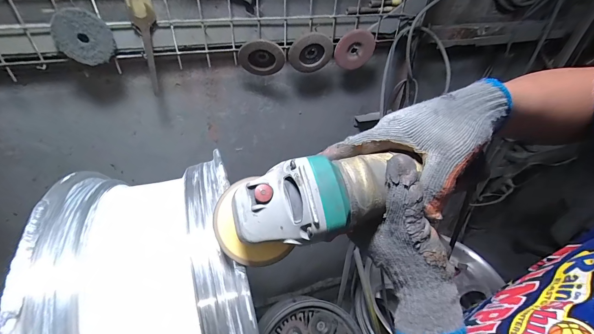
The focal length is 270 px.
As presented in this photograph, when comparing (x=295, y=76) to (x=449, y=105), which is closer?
(x=449, y=105)

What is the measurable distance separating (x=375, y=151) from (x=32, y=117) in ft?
2.238

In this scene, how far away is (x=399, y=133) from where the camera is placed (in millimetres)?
246

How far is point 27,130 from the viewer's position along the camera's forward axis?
1.823ft

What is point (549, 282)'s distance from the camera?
26.2 cm

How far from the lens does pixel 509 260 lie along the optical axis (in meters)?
1.434

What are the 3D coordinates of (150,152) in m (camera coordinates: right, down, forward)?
(-0.367, -0.037, 0.680)

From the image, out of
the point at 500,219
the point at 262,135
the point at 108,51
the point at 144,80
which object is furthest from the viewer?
the point at 500,219

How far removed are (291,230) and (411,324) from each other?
0.460 feet

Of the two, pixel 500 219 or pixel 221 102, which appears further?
pixel 500 219

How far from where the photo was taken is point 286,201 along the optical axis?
0.733ft

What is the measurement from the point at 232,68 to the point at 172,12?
0.512 feet

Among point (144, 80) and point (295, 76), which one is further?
point (295, 76)

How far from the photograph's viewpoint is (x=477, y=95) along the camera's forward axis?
252 millimetres

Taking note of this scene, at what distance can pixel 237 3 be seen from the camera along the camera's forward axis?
1.666ft

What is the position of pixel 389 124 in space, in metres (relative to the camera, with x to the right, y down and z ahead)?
(0.086, -0.040, 0.251)

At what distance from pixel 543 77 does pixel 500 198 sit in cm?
116.1

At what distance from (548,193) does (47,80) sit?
6.917 feet

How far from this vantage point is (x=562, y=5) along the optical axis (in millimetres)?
772

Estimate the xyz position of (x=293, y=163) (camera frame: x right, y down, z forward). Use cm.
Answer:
(-0.3, -0.3, 22.7)

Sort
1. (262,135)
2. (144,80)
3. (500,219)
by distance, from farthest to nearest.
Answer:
(500,219) → (262,135) → (144,80)

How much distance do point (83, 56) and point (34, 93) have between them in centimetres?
16.1

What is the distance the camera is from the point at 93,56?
0.473 meters
